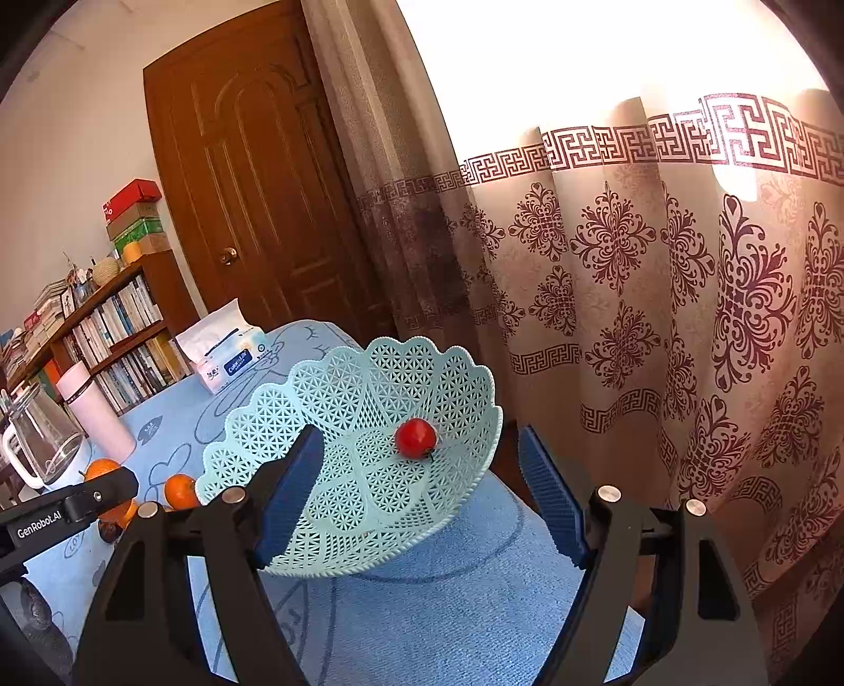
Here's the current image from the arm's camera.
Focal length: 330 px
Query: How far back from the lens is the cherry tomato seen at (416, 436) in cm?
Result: Roughly 22.0 centimetres.
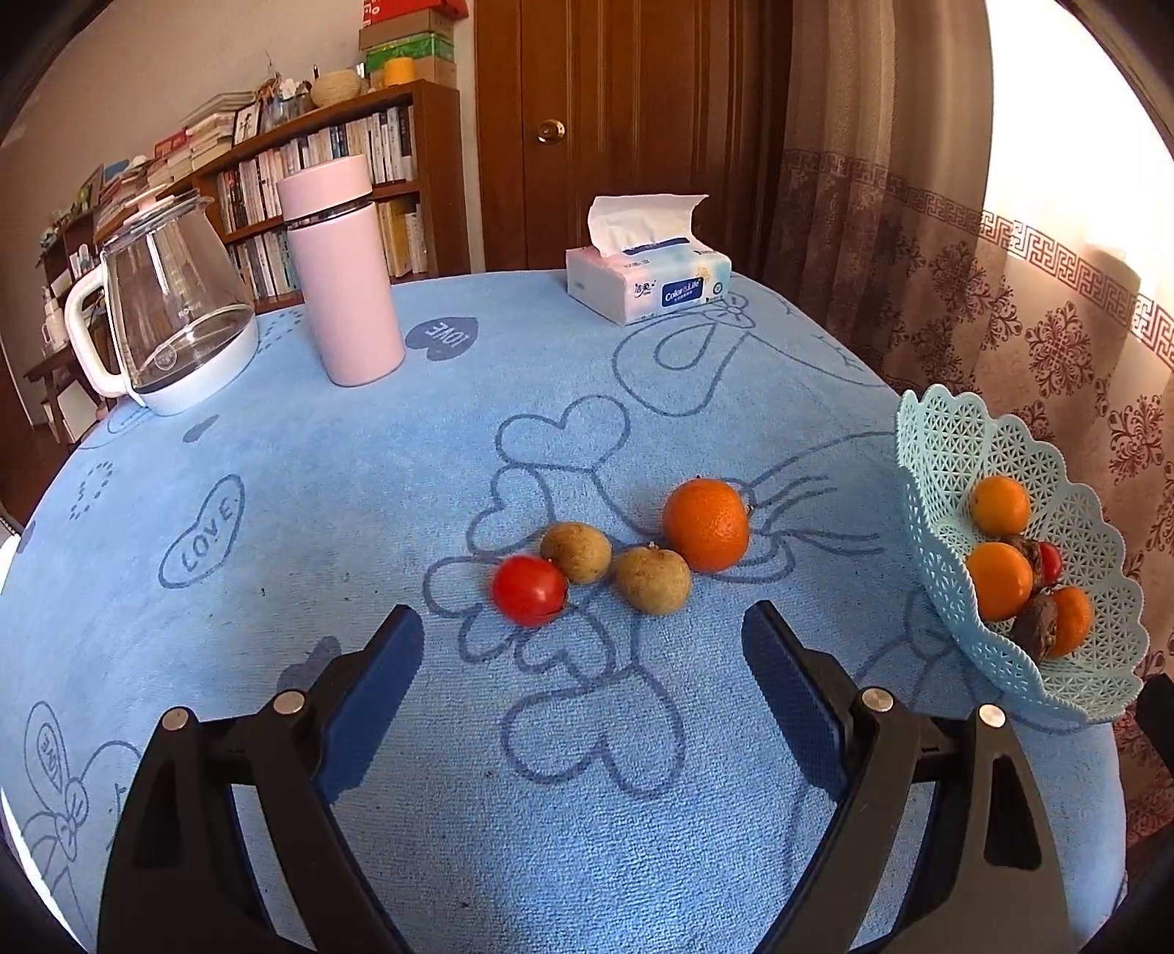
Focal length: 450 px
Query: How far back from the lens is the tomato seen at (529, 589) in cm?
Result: Roughly 15.7 centimetres.
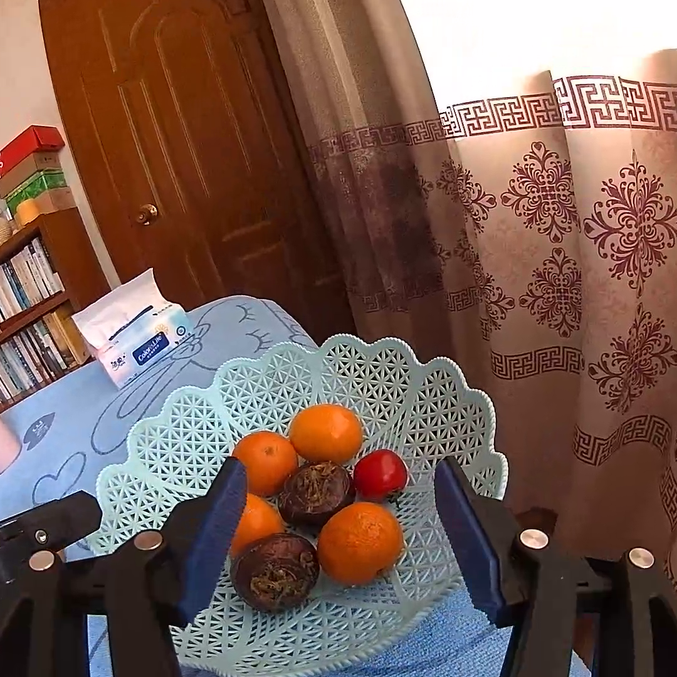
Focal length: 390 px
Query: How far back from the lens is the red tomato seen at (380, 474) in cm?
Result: Roughly 19.4 centimetres.
